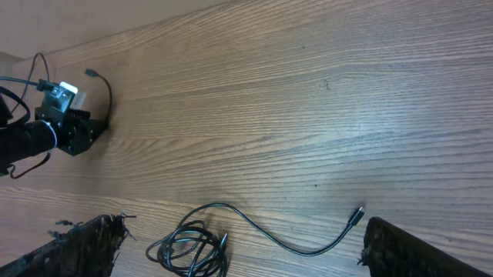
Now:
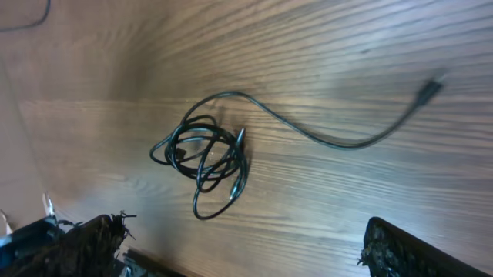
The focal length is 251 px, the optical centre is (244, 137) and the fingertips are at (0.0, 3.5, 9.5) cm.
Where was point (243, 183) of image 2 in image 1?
out of view
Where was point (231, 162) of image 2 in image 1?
[213, 263]
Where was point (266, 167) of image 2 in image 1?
[243, 268]
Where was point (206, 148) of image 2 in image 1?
[193, 249]
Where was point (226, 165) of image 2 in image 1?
[209, 265]
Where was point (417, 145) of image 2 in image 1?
[354, 254]
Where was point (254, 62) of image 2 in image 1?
[240, 182]
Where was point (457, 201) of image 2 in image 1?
out of view
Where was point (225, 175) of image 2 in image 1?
[207, 274]
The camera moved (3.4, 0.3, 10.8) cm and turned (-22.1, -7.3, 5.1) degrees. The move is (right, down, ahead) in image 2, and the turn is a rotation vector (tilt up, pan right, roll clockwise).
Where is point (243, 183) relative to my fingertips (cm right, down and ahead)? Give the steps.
Same point in image 1: out of view, so can't triangulate
Estimated depth: about 36.0 cm
Right of the camera = (x - centre x) * depth / focal length = (243 - 244) * 36.0 / 251 = -0.1 cm
Down from the camera = (y - centre y) * depth / focal length = (183 - 137) * 36.0 / 251 = 6.6 cm
From the fingertips = (right, down, depth) - fingertips = (-0.1, 6.6, 36.0) - (0.0, 3.5, 9.5) = (-0.1, 3.1, 26.5) cm
Between the fingers? no
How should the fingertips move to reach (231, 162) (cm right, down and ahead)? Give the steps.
Same point in image 1: (213, 263)
Lens distortion: small
Corrected for the turn = (213, 263) rotated by (22.1, 7.3, -5.1) degrees = (253, 157)
Shift in x = 253 - 231 = 22 px
Pixels from centre = 253 - 244 = 9 px
Depth = (focal length * move right - pixels from centre * move ahead) / shift = (251 * 3.4 - 9 * 10.8) / 22 = (853.4 - 97.2) / 22 = 756.2 / 22 = 34.4 cm
Right of the camera = (x - centre x) * depth / focal length = (231 - 244) * 34.4 / 251 = -1.8 cm
Down from the camera = (y - centre y) * depth / focal length = (162 - 137) * 34.4 / 251 = 3.4 cm
From the fingertips = (right, down, depth) - fingertips = (-1.8, 3.4, 34.4) - (0.0, 3.5, 9.5) = (-1.8, -0.1, 24.9) cm
Between the fingers? no
